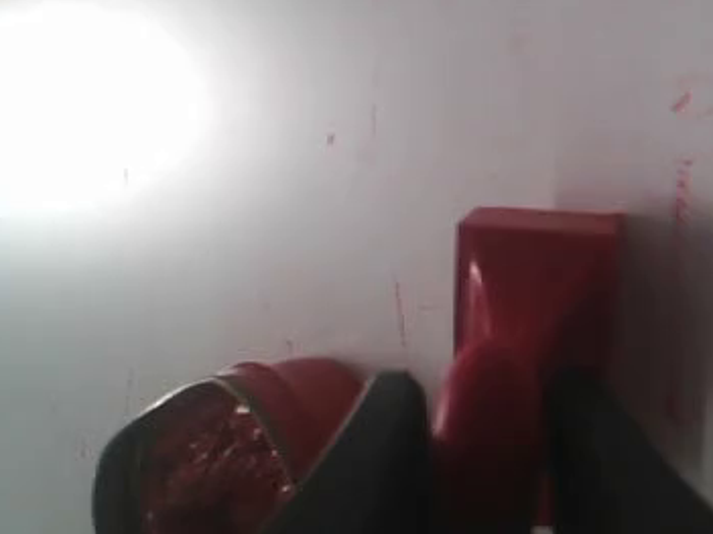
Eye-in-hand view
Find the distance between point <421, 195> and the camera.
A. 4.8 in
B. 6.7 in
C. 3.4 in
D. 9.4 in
B
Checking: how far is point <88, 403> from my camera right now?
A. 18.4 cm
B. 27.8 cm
B
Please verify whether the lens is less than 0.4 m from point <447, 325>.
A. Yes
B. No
A
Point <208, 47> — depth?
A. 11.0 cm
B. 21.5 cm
B
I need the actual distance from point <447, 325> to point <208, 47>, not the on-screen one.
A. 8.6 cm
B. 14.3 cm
A
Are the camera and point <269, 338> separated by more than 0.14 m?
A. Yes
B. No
A
